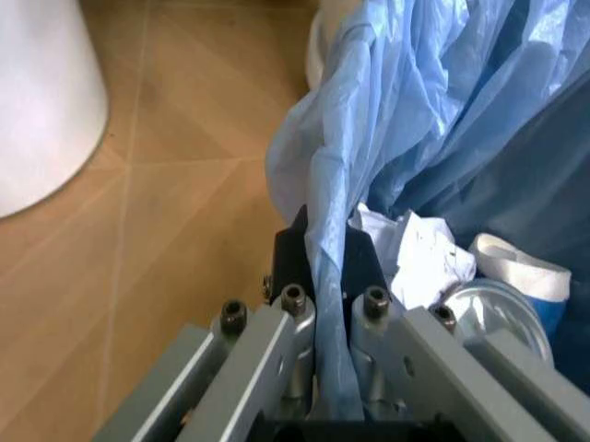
Q1. Find the distance between point <53, 254> and the camera.
A1. 44.2 centimeters

Q2. What distance separates point <284, 66> from the camera?
A2. 68.7 centimeters

Q3. Let me know the depth of point <124, 58>.
A3. 62.0 centimeters

Q4. Is the separation between point <522, 197> and the camera under 7.9 centimeters? Write 1 for yes and 0 for no.
A4. 0

Q5. What is the distance between point <93, 180> and point <522, 197>, measured point to point?
A5. 57.4 centimeters

Q6. For this image, determine the depth of point <316, 22>.
A6. 59.1 centimeters

Q7. distance from camera to point <93, 180>?
A7. 49.9 centimeters

Q8. the camera and point <548, 214> less than 10 centimeters apart? Write 1 for yes and 0 for no.
A8. 0

